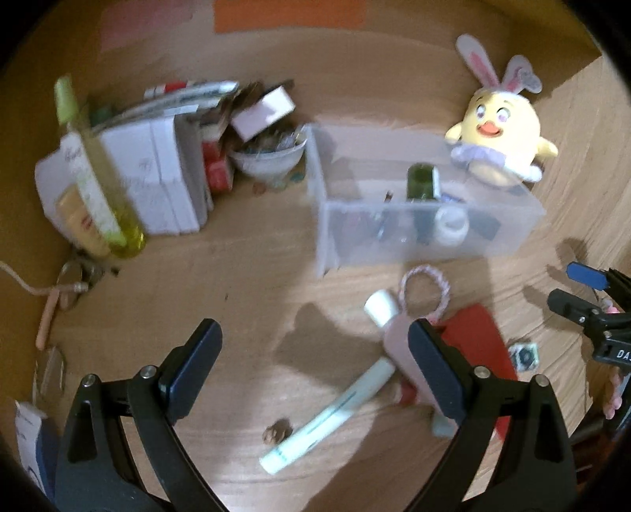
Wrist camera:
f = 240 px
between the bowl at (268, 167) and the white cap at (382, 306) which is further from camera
The bowl.
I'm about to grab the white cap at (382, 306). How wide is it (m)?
0.023 meters.
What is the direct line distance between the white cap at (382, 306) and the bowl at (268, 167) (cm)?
20.4 centimeters.
